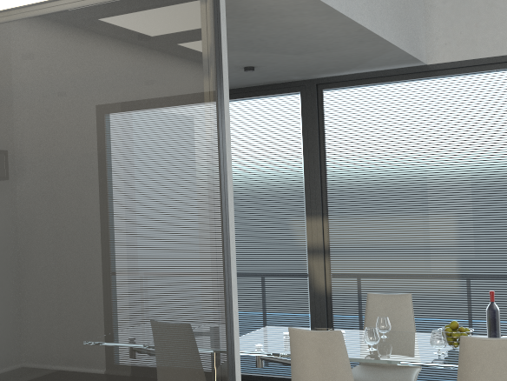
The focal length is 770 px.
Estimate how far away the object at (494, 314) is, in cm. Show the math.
Edge pixels: (491, 290), (494, 338)
Real size ≈ 28.8 cm
Size in the image = √((494 − 491)² + (338 − 290)²) = 48 px
Distance from the camera = focal length × real size ÷ size in the image = 770 × 28.8 ÷ 48 = 462.0 cm
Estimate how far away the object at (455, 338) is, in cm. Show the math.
Edge pixels: (441, 329), (472, 332)
Real size ≈ 18.3 cm
Size in the image = √((472 − 441)² + (332 − 329)²) = 31 px
Distance from the camera = focal length × real size ÷ size in the image = 770 × 18.3 ÷ 31 = 454.5 cm
